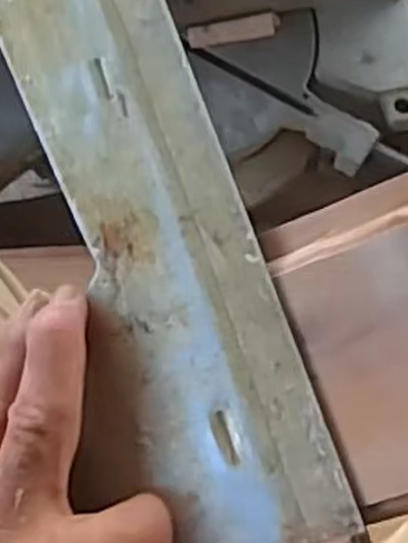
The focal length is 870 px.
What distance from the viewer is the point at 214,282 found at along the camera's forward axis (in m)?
0.305

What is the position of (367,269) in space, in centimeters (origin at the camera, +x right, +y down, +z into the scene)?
(5.4, -0.1, 28.8)

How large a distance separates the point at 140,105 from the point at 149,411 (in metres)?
0.112

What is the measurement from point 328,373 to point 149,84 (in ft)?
0.403

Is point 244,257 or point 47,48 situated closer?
point 244,257

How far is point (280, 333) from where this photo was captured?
0.296 meters

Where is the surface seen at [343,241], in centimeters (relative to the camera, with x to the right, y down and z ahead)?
(4.7, -1.0, 29.2)

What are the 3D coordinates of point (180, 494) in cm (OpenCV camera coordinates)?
(-0.8, 7.6, 30.8)

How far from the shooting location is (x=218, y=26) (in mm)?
737

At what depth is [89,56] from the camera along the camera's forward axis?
1.074 ft

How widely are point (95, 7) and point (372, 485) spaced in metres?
0.201

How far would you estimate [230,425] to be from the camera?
0.302 meters

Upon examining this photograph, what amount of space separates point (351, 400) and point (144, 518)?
7.9 centimetres

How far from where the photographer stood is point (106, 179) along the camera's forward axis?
1.065 feet

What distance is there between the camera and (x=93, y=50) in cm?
32.7

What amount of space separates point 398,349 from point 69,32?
0.172m

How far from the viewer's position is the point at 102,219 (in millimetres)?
324

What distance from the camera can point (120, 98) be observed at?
0.323m

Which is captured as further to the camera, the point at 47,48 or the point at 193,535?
the point at 47,48
